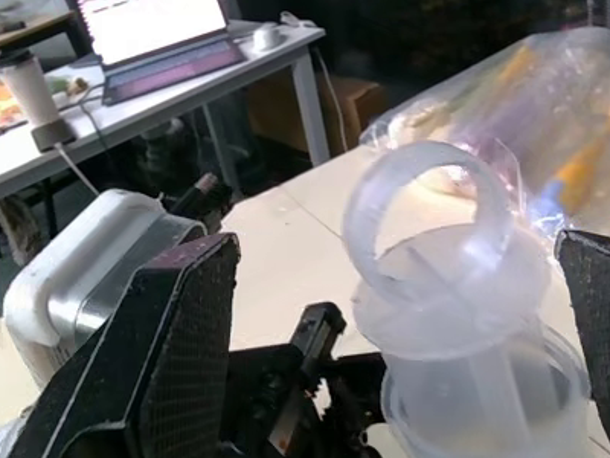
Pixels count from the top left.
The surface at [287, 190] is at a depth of seven hundred twenty-two millimetres.
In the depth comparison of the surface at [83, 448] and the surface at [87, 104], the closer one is the surface at [83, 448].
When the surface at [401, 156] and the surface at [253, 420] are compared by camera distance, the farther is the surface at [253, 420].
